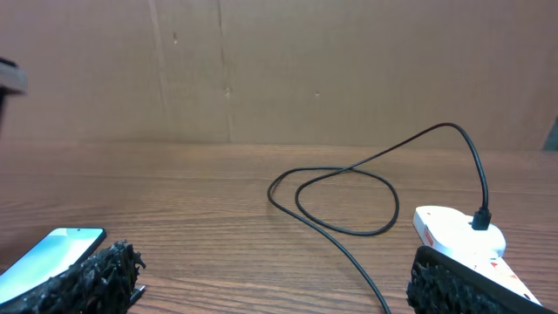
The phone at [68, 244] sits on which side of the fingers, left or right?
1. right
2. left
2
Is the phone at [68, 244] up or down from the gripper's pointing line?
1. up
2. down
2
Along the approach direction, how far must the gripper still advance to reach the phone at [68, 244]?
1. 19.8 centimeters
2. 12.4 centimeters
1
